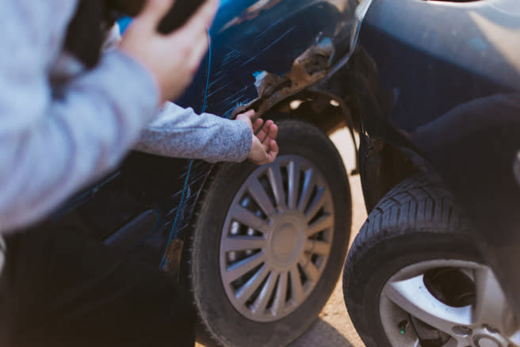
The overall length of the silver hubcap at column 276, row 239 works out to 0.4 m.
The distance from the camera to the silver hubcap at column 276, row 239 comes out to 1.7 m.
